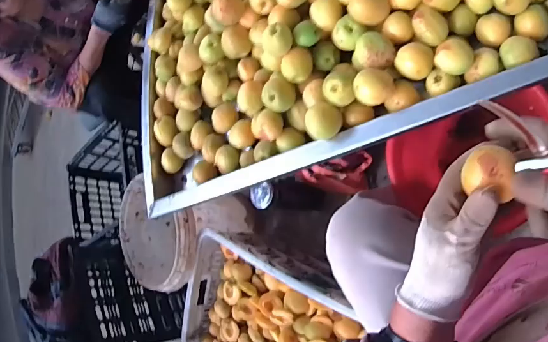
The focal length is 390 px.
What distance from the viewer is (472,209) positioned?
263mm

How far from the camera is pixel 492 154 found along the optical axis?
0.854ft

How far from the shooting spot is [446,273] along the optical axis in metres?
0.283

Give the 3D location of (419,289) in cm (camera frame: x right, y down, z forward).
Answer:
(11.2, 10.1, 29.9)

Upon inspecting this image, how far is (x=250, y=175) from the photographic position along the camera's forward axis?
23.30 inches

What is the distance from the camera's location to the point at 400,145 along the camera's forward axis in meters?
0.670

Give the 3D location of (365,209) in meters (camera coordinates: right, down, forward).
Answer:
(0.113, 0.049, 0.480)

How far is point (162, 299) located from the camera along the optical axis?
131.0 cm

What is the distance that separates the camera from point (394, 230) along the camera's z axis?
0.456 m

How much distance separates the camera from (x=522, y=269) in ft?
1.264

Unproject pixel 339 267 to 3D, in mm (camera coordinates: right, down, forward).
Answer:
(76, 122, 481)

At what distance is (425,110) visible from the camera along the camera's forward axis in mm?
437
